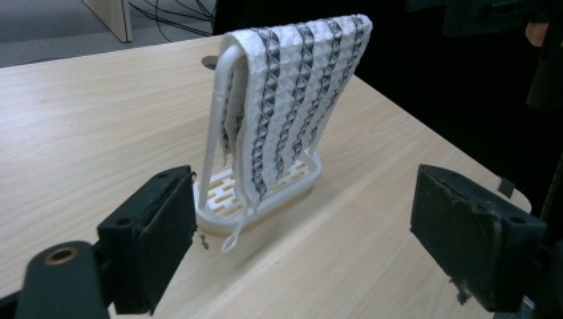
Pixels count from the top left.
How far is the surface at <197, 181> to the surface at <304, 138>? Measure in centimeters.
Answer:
roughly 12.9 centimeters
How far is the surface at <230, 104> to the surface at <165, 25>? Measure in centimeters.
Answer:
roughly 187.1 centimeters
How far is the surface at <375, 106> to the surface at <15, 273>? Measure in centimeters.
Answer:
roughly 52.5 centimeters
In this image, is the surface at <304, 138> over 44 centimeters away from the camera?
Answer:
no
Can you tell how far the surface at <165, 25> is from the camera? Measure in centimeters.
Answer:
roughly 175.4 centimeters
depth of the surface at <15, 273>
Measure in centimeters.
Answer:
roughly 22.2 centimeters
